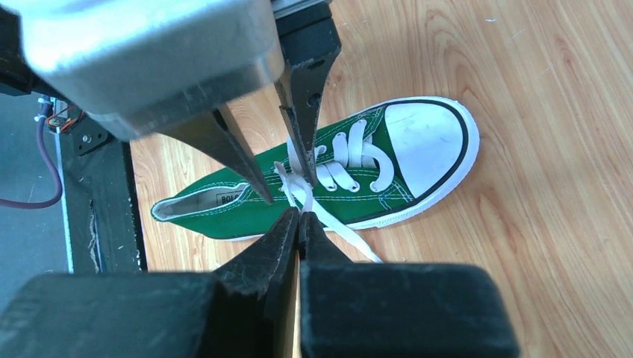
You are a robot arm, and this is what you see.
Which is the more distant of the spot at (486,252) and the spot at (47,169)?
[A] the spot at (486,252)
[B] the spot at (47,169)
B
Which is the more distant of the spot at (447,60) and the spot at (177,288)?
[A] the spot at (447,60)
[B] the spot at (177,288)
A
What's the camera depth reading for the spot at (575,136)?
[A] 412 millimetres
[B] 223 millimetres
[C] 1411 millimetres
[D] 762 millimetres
B
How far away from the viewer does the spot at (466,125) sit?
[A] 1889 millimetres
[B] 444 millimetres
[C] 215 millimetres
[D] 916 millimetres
C
